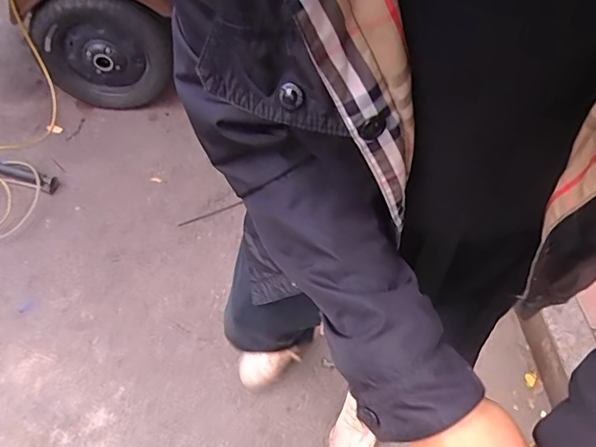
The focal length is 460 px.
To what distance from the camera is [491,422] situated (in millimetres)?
311

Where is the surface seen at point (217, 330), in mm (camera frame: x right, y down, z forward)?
(-242, 320, 1355)

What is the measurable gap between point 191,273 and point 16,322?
20.16 inches

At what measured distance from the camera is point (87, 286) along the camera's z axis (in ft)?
4.550

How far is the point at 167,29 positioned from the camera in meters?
1.690

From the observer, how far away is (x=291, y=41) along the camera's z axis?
0.240 m

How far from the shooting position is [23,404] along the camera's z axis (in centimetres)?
118.6

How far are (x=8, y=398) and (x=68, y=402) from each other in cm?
15.3

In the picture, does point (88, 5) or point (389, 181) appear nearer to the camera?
point (389, 181)

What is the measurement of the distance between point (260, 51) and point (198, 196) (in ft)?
4.651

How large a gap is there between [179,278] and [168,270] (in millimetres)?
55

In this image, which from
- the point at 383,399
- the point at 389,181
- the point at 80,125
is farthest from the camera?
the point at 80,125

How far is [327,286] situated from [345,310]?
0.072 feet

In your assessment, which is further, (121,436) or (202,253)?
(202,253)

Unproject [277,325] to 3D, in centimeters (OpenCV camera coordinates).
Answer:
(-3.2, 15.8, 70.1)

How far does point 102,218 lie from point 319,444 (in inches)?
40.24

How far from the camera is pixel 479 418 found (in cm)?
30.9

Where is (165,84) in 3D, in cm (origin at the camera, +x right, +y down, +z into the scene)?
(-54.7, -57.2, 186.5)

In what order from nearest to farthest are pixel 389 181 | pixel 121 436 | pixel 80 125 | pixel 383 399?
pixel 389 181
pixel 383 399
pixel 121 436
pixel 80 125

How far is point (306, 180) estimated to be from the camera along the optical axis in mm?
338

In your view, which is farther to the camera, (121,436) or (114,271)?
(114,271)

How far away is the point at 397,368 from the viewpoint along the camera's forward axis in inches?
12.21

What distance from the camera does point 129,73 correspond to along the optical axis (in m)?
1.682
